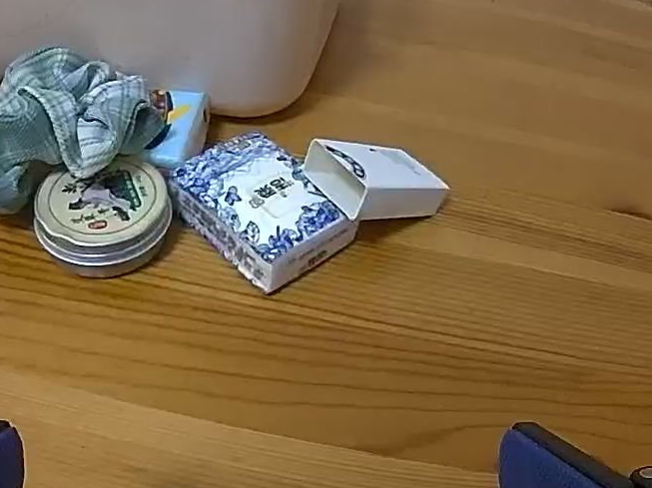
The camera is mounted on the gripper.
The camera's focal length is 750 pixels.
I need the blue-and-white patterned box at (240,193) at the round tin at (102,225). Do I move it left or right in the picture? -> left
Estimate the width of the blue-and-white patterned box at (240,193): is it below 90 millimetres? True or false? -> true
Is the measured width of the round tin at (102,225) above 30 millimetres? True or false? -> true
